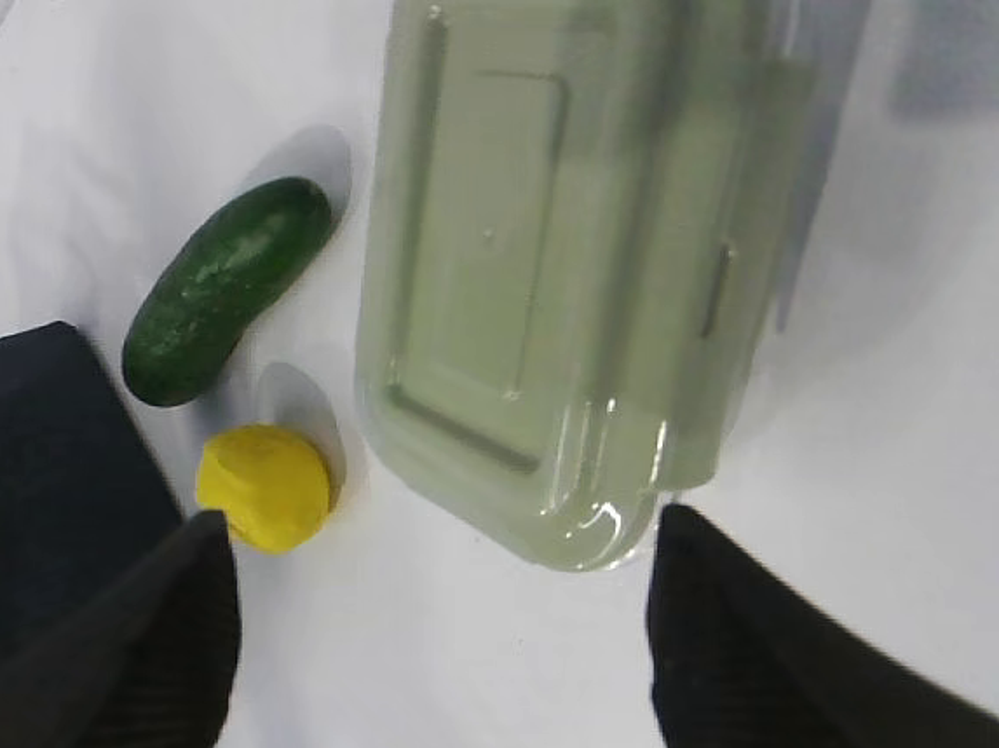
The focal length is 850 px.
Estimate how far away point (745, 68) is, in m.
0.152
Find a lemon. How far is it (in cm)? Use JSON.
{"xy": [260, 471], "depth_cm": 33.3}
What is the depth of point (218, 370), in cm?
40.8
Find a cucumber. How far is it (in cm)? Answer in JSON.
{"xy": [257, 244], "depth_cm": 32.5}
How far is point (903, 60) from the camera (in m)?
0.177
